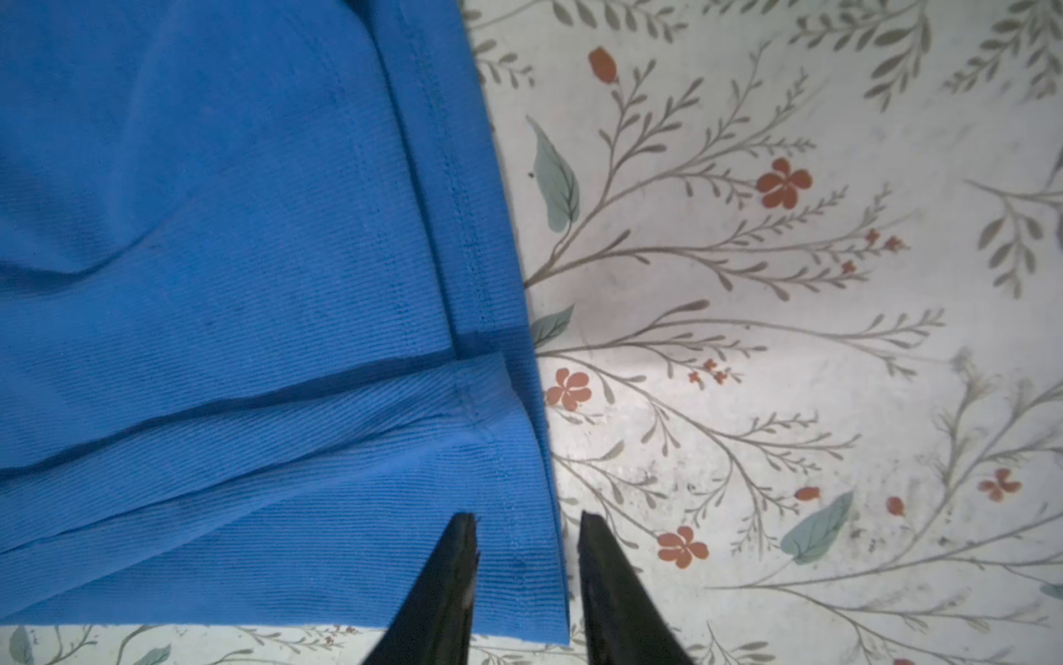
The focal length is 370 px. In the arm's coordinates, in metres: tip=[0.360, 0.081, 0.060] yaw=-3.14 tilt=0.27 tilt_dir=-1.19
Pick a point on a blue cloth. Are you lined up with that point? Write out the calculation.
Blue cloth: pixel (271, 379)
Spot straight below the gripper: (535, 446)
Error right in the image ≈ -0.094 m
Error up in the image ≈ 0.023 m
Image right, in the arm's axes = (cos(yaw), sin(yaw)) = (cos(-3.14), sin(-3.14)) = (-1.000, -0.002)
Image up, in the arm's axes = (-sin(yaw), cos(yaw)) = (0.002, -1.000)
Move = error right × image right + error up × image up = -0.094 × (-1.000, -0.002) + 0.023 × (0.002, -1.000) = (0.094, -0.023) m
New position = tip + move = (0.360, 0.081) + (0.094, -0.023) = (0.454, 0.058) m
Length of the move = √(0.094² + (-0.023)²) = 0.097 m
Lined up (within 0.02 m)? 0.097 ≥ 0.02, so no
